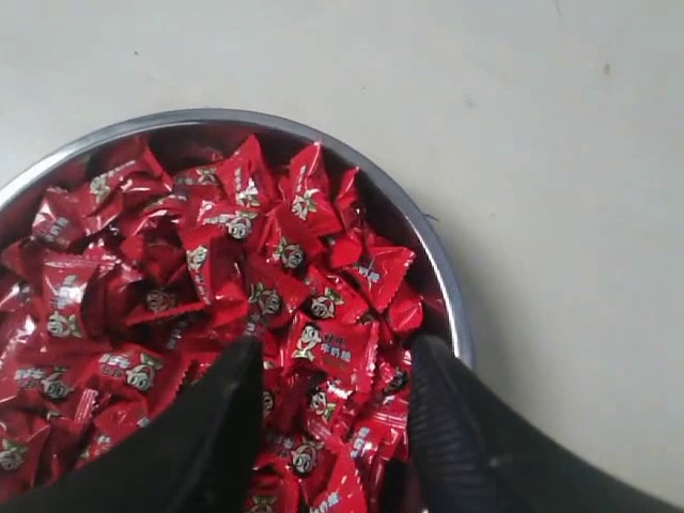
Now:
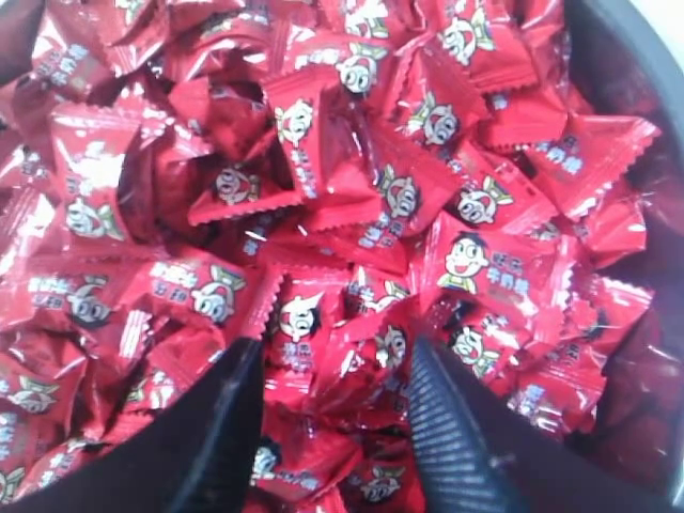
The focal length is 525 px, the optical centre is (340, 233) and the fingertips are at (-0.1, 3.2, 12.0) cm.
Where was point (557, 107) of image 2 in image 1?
[357, 243]
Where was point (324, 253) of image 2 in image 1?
[221, 345]
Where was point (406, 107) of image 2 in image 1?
[270, 246]
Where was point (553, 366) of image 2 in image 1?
[376, 411]
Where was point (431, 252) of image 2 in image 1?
[291, 338]
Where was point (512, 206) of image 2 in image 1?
[344, 306]
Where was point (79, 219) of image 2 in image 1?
[55, 325]
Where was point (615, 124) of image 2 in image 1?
[392, 251]
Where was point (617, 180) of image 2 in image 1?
[400, 285]
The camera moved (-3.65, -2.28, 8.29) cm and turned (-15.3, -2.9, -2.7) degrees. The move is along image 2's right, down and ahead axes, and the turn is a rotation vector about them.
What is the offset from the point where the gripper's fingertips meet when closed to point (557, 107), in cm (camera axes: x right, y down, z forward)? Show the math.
Same point in image 1: (357, 243)
Lens distortion: small
Corrected for the turn = (357, 243) rotated by (15.3, 2.9, 2.7) degrees = (388, 101)
Parallax in x = 388 - 557 = -169 px
Pixels from centre = 388 - 340 = 48 px
Depth = (focal length * move right - pixels from centre * move ahead) / parallax = (525 * (-3.65) - 48 * 8.29) / (-169) = (-1916.25 - 397.92) / (-169) = -2314.17 / (-169) = 13.7 cm
Right of the camera = (x - centre x) * depth / focal length = (557 - 340) * 13.7 / 525 = 5.7 cm
Down from the camera = (y - centre y) * depth / focal length = (107 - 233) * 13.7 / 525 = -3.3 cm
Offset = (right, down, depth) - fingertips = (5.7, -3.3, 13.7) - (-0.1, 3.2, 12.0) = (5.8, -6.5, 1.7) cm
Would closing now pinch that exact spot? no
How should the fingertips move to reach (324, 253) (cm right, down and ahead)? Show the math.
Same point in image 1: (221, 345)
Lens distortion: small
Corrected for the turn = (221, 345) rotated by (15.3, 2.9, 2.7) degrees = (249, 198)
Parallax in x = 249 - 324 = -75 px
Pixels from centre = 249 - 340 = -91 px
Depth = (focal length * move right - pixels from centre * move ahead) / parallax = (525 * (-3.65) - (-91) * 8.29) / (-75) = (-1916.25 - (-754.39)) / (-75) = -1161.86 / (-75) = 15.5 cm
Right of the camera = (x - centre x) * depth / focal length = (324 - 340) * 15.5 / 525 = -0.5 cm
Down from the camera = (y - centre y) * depth / focal length = (253 - 233) * 15.5 / 525 = 0.6 cm
Offset = (right, down, depth) - fingertips = (-0.5, 0.6, 15.5) - (-0.1, 3.2, 12.0) = (-0.4, -2.6, 3.5) cm
Would closing now pinch that exact spot? no
